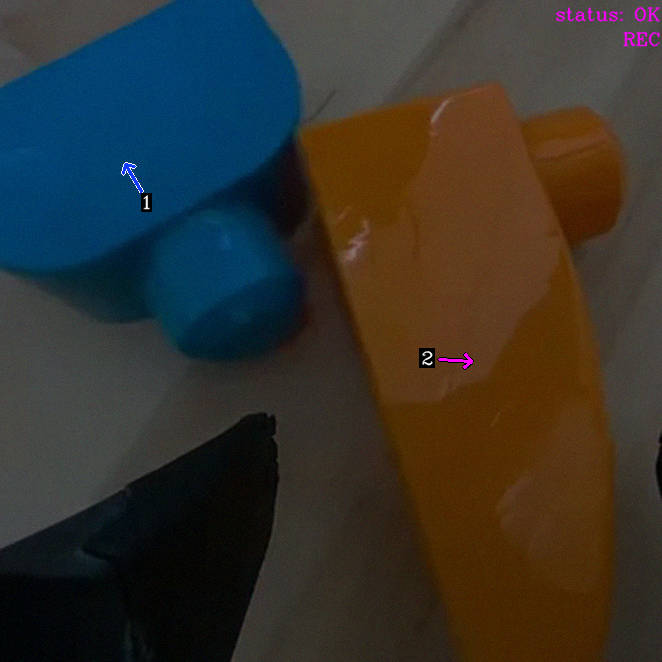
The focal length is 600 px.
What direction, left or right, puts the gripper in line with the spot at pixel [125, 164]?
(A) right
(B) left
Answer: B
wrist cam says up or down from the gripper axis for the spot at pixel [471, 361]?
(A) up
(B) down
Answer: A
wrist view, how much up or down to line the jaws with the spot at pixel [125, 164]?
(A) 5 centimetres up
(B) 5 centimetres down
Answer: A
